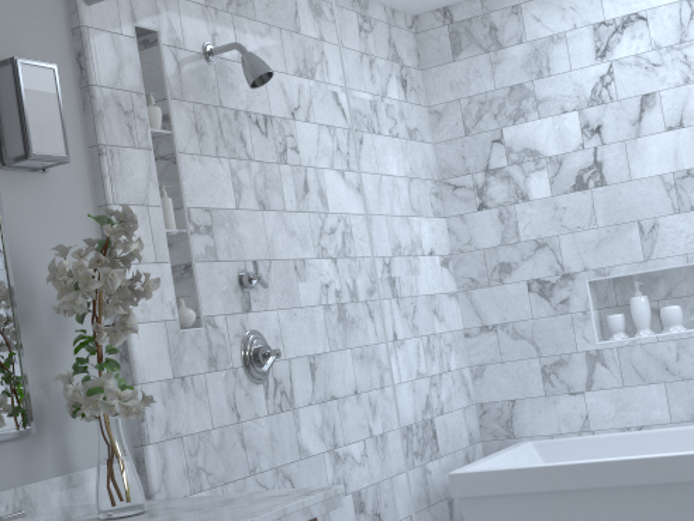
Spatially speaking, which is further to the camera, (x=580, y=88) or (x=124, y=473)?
(x=580, y=88)

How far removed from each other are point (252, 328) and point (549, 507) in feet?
5.49

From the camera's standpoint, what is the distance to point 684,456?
18.4ft

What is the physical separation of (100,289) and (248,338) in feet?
11.3

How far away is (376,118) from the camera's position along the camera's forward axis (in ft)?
24.5

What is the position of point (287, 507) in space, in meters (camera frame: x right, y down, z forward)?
(-0.13, 0.53, 2.67)

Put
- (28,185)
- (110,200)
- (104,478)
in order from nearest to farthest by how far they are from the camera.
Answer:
(104,478), (28,185), (110,200)

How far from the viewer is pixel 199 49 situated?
720cm

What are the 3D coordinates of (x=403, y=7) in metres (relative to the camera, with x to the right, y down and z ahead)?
(0.35, -1.60, 8.08)

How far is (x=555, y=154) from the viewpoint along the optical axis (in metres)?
7.30

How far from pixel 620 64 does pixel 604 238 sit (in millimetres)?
1096

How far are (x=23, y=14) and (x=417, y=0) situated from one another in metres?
5.11

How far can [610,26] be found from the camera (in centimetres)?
750

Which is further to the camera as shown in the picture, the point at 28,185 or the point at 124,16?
the point at 124,16

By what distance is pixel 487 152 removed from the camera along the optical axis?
7515 mm

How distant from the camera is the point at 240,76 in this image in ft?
23.5

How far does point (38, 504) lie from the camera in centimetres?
286

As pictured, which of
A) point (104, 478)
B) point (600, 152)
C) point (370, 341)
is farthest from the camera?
point (600, 152)

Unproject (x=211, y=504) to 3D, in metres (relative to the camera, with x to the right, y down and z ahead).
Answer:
(-0.31, 0.57, 2.87)

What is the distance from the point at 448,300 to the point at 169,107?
6.28ft

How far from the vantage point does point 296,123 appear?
7124 millimetres

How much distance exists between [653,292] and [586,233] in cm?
49

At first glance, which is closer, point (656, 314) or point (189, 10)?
point (656, 314)
